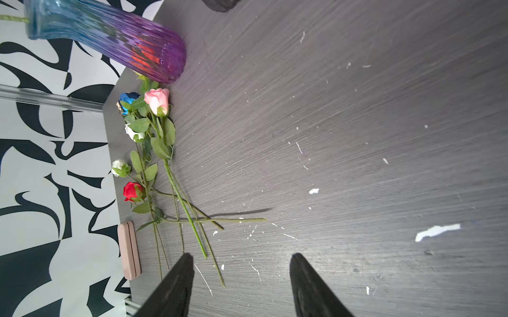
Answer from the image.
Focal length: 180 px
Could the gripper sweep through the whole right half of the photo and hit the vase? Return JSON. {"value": "no"}
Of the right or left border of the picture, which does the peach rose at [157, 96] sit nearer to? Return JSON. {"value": "left"}
